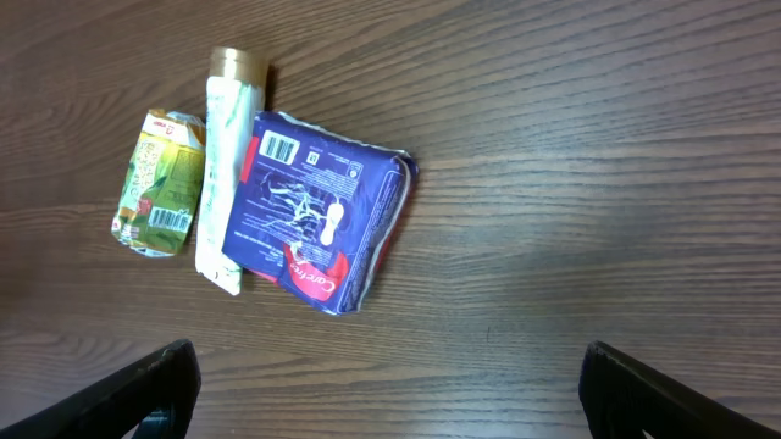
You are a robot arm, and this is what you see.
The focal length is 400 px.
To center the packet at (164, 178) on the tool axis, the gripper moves 21 centimetres to the left and 5 centimetres down.
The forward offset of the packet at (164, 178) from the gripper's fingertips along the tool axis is 27 centimetres.
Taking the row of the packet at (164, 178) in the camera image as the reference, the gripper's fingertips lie below it.
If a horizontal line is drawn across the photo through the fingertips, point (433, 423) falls below it.
